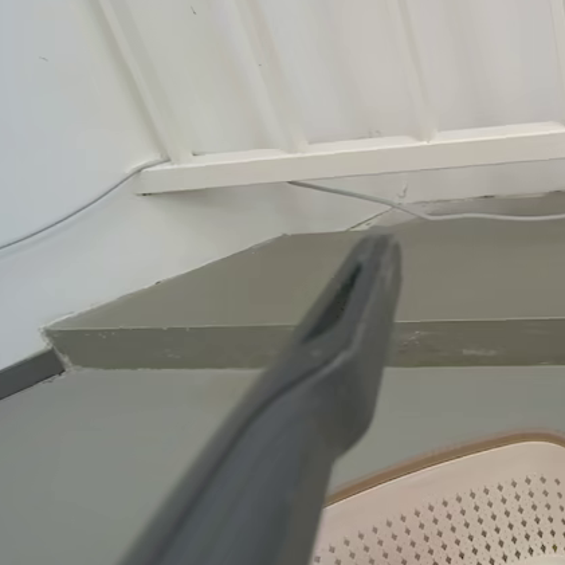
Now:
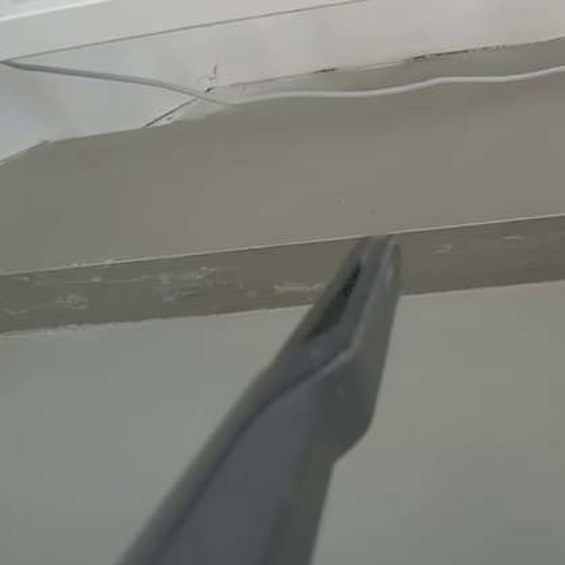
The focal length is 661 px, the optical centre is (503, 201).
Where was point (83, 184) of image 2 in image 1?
[320, 267]
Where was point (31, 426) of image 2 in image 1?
hidden
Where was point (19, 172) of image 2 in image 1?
[269, 255]
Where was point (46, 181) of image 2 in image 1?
[291, 263]
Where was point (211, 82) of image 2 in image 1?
[404, 200]
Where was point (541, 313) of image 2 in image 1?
out of view
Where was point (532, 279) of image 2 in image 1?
out of view
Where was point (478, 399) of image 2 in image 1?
out of view
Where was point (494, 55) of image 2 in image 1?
out of view
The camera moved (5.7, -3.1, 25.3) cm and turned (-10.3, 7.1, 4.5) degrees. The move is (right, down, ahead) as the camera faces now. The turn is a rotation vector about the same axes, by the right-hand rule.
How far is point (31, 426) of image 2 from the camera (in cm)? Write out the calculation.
Match in image 1: hidden, so can't triangulate
Depth: about 54.3 cm
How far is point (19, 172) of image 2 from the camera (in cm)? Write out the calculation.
Match in image 1: (269, 255)
Lens distortion: too large to triangulate
Depth: about 74.6 cm
